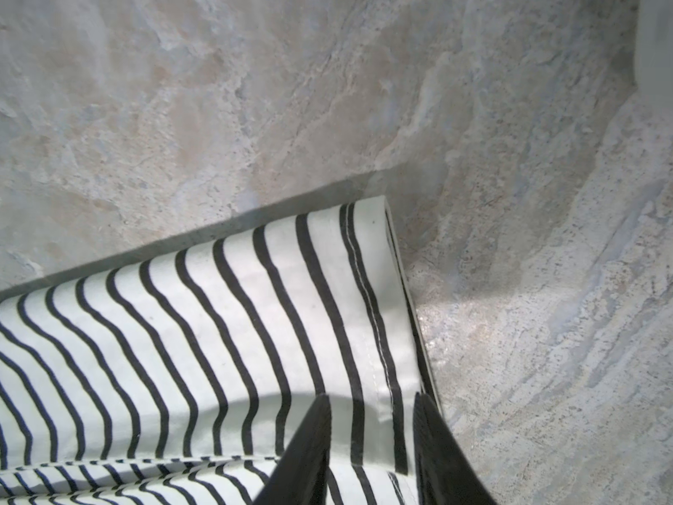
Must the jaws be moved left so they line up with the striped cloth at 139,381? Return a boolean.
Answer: true
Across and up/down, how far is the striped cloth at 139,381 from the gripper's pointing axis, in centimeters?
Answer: left 12cm, down 3cm
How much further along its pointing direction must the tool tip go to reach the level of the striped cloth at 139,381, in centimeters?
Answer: 4cm
